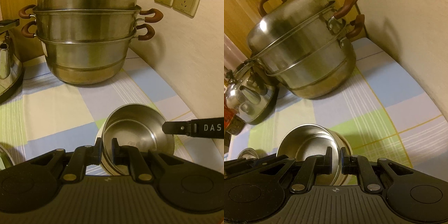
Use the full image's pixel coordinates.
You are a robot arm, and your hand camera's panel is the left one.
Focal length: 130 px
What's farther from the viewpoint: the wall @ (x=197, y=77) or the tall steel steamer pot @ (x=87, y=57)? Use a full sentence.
Between the wall @ (x=197, y=77) and the tall steel steamer pot @ (x=87, y=57), the one lying at greater depth is the wall.
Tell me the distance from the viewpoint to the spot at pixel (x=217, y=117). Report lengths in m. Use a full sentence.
Along the camera's viewing axis, the spot at pixel (x=217, y=117) is 0.293 meters out.
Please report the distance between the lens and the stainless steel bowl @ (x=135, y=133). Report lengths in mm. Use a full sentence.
In this image, the depth of the stainless steel bowl @ (x=135, y=133) is roughly 218 millimeters.
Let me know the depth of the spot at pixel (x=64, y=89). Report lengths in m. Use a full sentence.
The distance from the camera to the spot at pixel (x=64, y=89) is 0.350 meters.
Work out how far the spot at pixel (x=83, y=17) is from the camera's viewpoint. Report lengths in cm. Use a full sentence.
Looking through the camera, the spot at pixel (x=83, y=17) is about 19.7 centimeters away.
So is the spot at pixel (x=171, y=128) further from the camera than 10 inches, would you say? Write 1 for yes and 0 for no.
0
